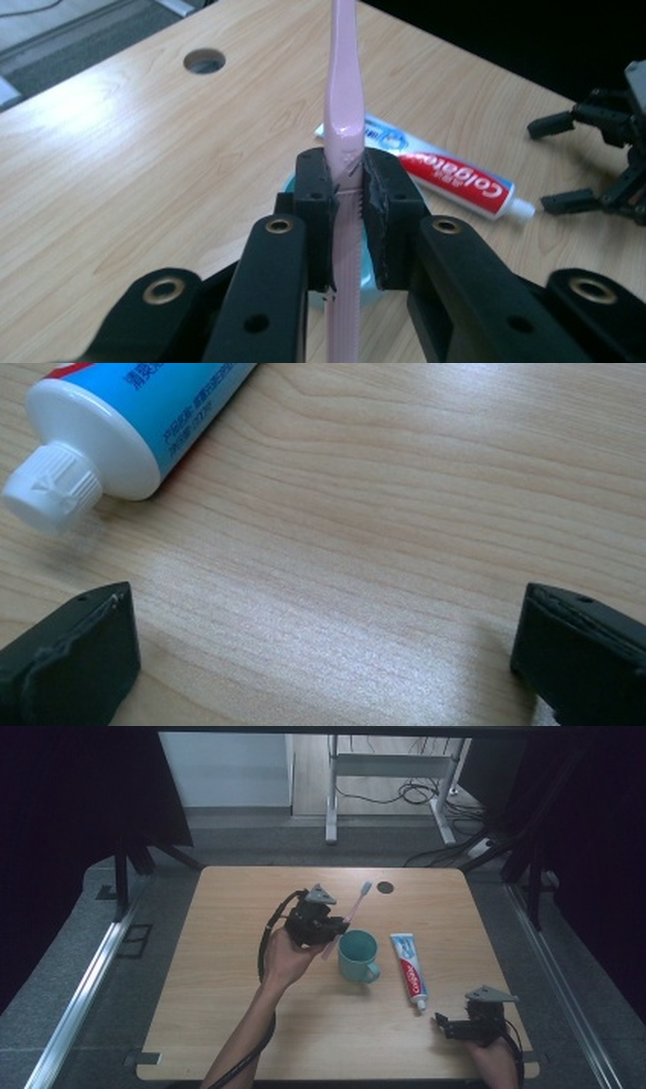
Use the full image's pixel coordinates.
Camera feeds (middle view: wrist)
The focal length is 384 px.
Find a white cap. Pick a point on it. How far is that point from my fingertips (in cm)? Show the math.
Where the fingertips would meet: pixel (320, 596), depth ≈ 11.2 cm
White cap: pixel (53, 487), depth ≈ 9.0 cm
Ahead = object depth - fingertip depth = 9.0 - 11.2 = -2.2 cm
Right of the fingertips ≈ -6.5 cm
Down from the fingertips ≈ -2.7 cm
Distance = √(ahead² + right² + down²) = √((-2.2)² + (-6.5)² + (-2.7)²) = 7.4 cm
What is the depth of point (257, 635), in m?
0.10
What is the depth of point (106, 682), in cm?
7.2
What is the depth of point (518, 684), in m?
0.10
